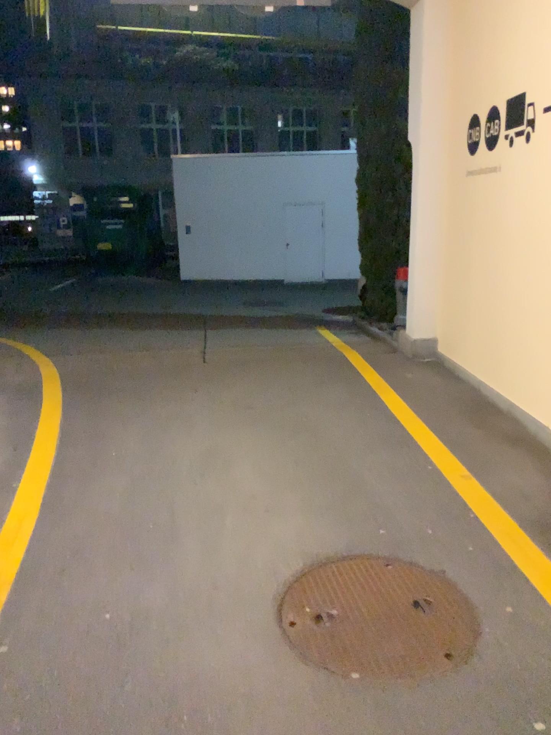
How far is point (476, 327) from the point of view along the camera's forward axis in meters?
4.92

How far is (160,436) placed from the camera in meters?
4.15

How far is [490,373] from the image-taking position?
4.72 meters

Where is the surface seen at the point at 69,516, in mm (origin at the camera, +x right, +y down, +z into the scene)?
(-1046, 801, 3084)

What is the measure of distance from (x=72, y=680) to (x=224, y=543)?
0.95 metres

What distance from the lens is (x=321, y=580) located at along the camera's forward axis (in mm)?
2514

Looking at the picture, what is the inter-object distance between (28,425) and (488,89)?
424 cm

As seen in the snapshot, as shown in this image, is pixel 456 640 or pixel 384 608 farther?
pixel 384 608

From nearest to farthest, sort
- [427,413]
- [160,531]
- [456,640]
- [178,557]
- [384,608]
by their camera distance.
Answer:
[456,640], [384,608], [178,557], [160,531], [427,413]

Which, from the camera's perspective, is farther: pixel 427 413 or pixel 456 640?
pixel 427 413

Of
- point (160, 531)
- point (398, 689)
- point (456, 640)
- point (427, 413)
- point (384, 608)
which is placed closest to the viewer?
point (398, 689)

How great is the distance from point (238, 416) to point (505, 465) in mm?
1889

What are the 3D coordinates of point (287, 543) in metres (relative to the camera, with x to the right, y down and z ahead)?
(0.06, 0.85, 2.81)

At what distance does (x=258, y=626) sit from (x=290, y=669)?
0.25 m

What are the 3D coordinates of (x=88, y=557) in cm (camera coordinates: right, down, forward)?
(-83, 88, 271)

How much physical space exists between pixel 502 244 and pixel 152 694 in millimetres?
3821

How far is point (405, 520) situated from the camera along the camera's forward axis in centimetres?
299

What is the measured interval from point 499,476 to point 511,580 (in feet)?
3.36

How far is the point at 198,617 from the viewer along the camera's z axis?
2.30 metres

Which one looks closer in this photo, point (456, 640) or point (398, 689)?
point (398, 689)

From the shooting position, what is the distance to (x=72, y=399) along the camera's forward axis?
4.94 meters

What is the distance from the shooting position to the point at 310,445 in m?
3.97

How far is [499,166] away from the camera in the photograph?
4449 millimetres
